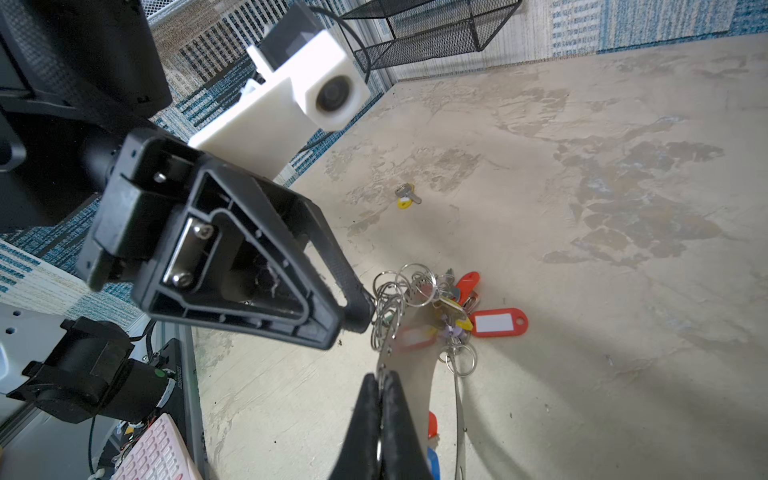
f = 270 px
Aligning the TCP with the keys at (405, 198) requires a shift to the right.
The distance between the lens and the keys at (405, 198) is 40 cm.
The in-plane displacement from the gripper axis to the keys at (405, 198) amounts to 4 cm to the right and 5 cm down.
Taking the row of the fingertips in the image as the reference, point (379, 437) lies below it.
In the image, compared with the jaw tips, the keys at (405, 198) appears higher.
